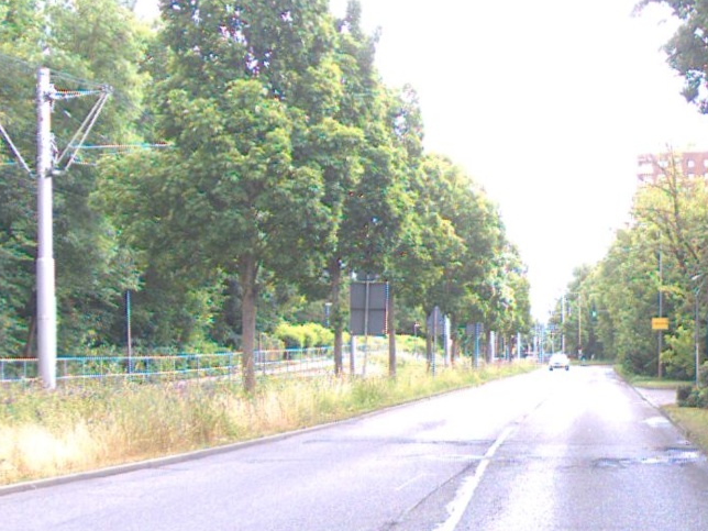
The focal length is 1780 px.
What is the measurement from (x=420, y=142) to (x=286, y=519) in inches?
1856

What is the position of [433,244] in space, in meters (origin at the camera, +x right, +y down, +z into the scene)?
(2.81, -0.72, 63.17)

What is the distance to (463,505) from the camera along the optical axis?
18357 mm

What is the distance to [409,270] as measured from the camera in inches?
2474

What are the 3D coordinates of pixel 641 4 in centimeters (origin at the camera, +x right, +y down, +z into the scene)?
(485, -422, 2996)

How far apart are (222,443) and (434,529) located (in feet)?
44.9

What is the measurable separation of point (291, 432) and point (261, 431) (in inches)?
35.4

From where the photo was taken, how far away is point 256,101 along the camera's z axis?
36779mm

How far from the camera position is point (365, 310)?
55.6 meters

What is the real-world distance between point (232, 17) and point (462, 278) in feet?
126

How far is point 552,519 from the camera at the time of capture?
55.2 ft

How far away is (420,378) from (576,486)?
44538 millimetres

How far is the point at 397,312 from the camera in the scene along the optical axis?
64027mm

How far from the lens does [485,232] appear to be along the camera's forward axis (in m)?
74.0

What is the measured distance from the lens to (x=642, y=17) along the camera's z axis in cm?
2997

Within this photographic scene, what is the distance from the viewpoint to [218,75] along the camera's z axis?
124 ft

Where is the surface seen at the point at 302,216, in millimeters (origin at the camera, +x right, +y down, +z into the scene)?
(-1019, -953, 36639)
